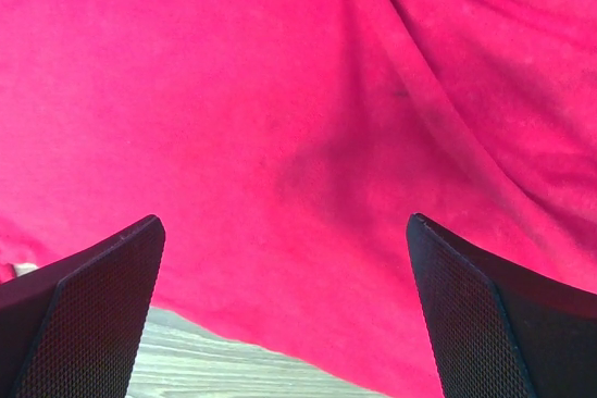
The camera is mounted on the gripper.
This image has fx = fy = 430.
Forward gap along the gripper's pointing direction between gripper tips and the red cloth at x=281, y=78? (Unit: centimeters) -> 5.6 cm
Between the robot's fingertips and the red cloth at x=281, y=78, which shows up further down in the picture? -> the robot's fingertips
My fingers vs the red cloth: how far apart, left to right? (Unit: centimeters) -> 0.1 cm to the left
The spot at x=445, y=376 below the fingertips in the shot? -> yes
